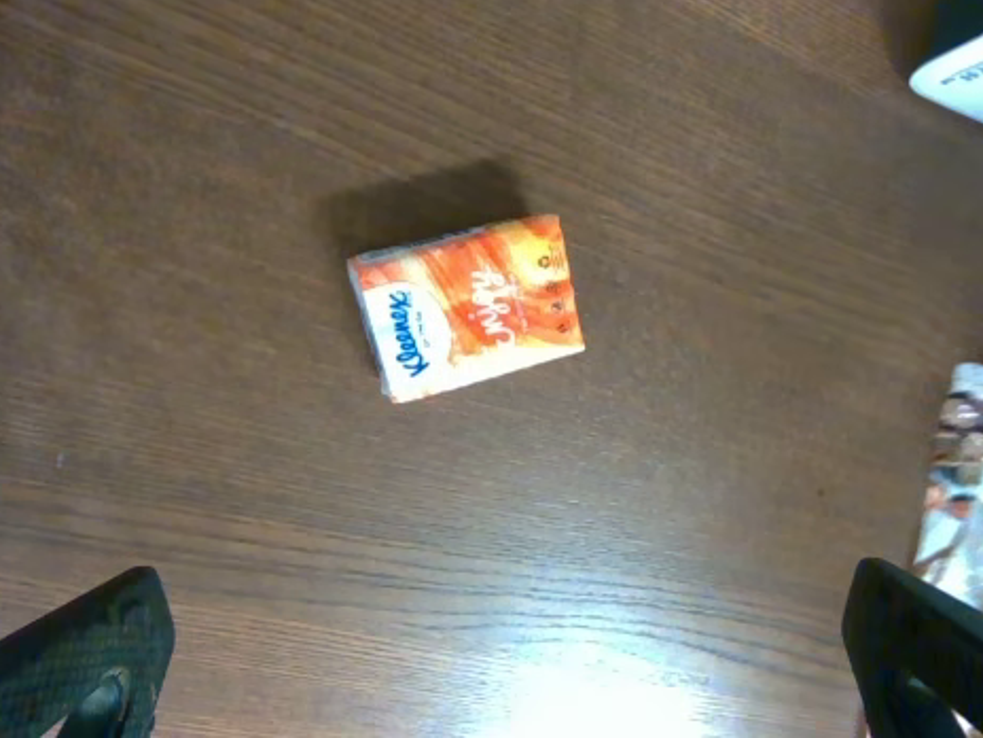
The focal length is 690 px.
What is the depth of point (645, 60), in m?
0.274
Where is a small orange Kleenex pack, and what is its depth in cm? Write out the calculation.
Pixel: (465, 293)
Endpoints: (369, 331), (571, 285)
Span in pixels = sqrt((571 - 369)**2 + (331 - 285)**2) = 207 px
Real span ~ 7.4 cm
Depth = focal length * real span / span in pixels = 690 * 7.4 / 207 = 24.7 cm
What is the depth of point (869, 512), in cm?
34.1
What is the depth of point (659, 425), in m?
0.302
